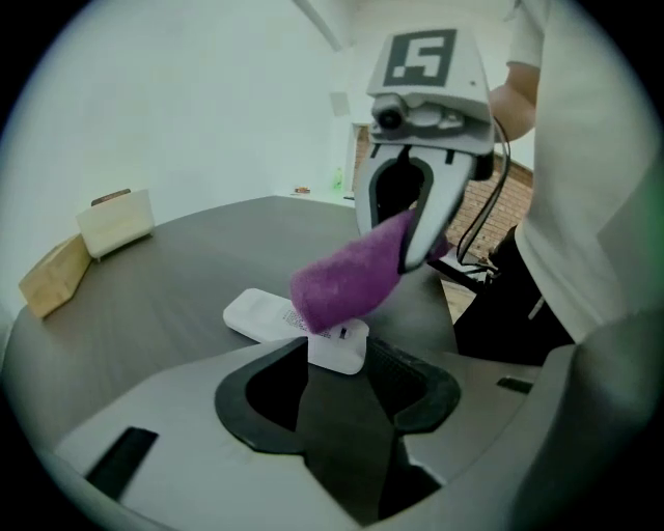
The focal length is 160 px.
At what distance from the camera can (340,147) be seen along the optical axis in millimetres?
1293

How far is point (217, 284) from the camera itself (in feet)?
0.589

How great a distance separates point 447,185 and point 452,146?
2.9 cm

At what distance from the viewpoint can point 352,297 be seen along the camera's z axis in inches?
3.51

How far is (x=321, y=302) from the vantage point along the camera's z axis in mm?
90

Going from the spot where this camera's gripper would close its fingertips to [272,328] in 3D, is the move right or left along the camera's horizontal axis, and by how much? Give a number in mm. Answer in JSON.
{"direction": "left", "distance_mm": 63}

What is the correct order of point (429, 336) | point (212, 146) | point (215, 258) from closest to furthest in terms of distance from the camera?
point (429, 336)
point (215, 258)
point (212, 146)

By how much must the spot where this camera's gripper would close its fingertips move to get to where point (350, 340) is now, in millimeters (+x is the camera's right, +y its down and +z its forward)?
(6, 13, 16)

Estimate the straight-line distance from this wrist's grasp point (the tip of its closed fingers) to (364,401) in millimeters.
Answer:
55

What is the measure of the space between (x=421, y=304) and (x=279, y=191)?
968 millimetres

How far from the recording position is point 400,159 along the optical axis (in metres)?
0.108

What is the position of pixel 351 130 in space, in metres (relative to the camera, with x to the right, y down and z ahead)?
(0.165, -1.288, 1.236)

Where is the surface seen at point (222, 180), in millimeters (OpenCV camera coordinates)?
(-487, -361, 552)

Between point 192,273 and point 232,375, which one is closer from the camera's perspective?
point 232,375

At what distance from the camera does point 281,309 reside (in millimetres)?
142

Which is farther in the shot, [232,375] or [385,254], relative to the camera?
[385,254]

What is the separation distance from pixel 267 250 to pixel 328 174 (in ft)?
4.349

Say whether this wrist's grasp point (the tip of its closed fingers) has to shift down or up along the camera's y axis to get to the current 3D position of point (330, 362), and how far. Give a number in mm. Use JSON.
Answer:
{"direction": "down", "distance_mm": 27}

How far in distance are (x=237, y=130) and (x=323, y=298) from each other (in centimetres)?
85.8

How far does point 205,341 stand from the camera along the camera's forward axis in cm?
11.3

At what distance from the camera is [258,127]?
593 mm

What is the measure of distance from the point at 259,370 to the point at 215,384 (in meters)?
0.021

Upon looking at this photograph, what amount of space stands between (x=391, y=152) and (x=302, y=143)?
1.115 m

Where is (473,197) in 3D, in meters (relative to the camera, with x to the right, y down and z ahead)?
(1.439, -0.682, 1.226)

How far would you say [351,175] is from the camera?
1.527m

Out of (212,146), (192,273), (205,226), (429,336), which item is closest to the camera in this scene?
(429,336)
